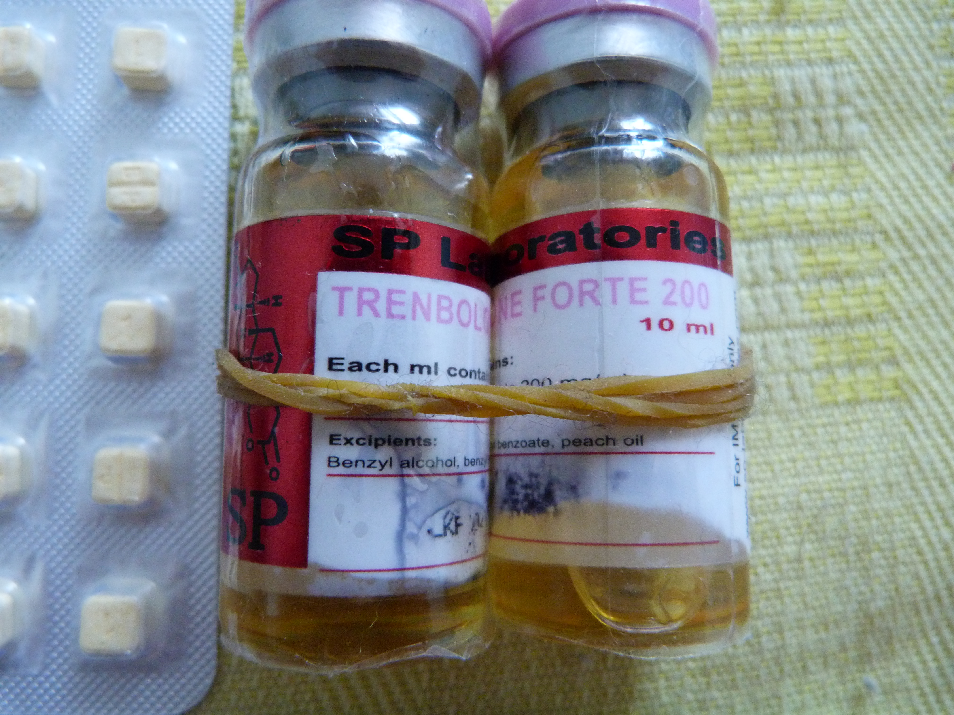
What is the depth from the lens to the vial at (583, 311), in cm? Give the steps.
Edge pixels: (622, 15), (618, 654)
Real size across the view ~ 6.0 cm
Size in the image = sqrt((622 - 618)**2 + (654 - 15)**2) = 639 px
Focal length ~ 690 px
Depth = focal length * real size / size in the image = 690 * 6.0 / 639 = 6.5 cm
